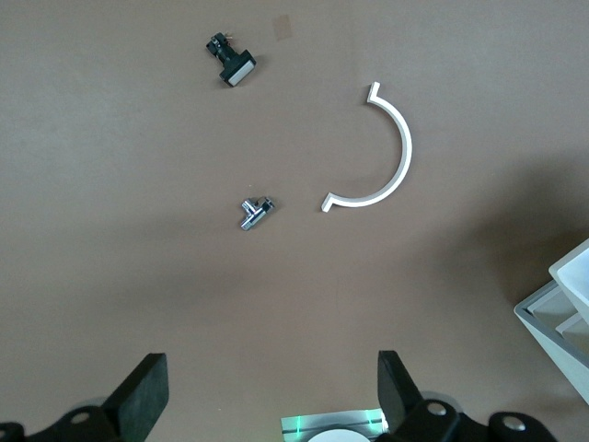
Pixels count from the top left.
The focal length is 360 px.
In the wrist view, how should the gripper be shifted to sit in line with the white curved clip? In centimetres, please. -> Right 6.1cm / up 6.9cm
What is the depth value of the white curved clip? In centimetres, please. -> 52.4cm
